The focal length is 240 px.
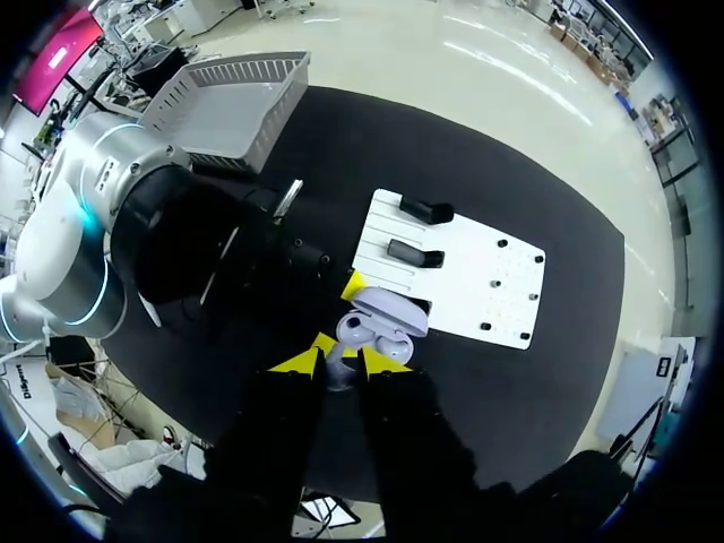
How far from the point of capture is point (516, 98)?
0.349 m

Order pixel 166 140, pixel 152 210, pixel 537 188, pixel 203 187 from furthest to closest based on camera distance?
pixel 166 140
pixel 537 188
pixel 203 187
pixel 152 210

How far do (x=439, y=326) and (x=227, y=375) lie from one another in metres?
0.301

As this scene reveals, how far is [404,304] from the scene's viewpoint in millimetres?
130

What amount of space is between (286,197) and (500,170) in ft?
1.170

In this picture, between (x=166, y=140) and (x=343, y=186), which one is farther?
(x=166, y=140)

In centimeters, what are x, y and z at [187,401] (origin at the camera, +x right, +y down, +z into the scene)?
(-26.8, 22.8, 28.1)

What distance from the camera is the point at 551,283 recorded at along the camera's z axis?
28.9 cm

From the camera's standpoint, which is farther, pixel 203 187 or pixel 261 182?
pixel 261 182

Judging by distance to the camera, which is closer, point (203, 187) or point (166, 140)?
point (203, 187)

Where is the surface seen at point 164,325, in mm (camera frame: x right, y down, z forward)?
(-302, 100, 298)

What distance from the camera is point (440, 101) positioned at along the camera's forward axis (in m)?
0.343

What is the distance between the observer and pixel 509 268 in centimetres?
29.2

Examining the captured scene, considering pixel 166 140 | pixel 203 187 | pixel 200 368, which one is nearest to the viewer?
pixel 203 187

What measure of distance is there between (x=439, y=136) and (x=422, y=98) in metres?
0.094

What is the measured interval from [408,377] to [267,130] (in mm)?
344

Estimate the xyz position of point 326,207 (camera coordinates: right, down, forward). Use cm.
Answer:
(-3.0, -7.6, 31.6)

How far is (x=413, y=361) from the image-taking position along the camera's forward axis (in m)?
0.285

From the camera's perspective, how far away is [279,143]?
335 mm

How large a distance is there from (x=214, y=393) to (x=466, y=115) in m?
0.631

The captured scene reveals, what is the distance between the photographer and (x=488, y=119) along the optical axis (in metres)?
0.337

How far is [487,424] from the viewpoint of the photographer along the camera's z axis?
26.4 cm

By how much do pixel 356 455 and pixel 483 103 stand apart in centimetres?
66.2
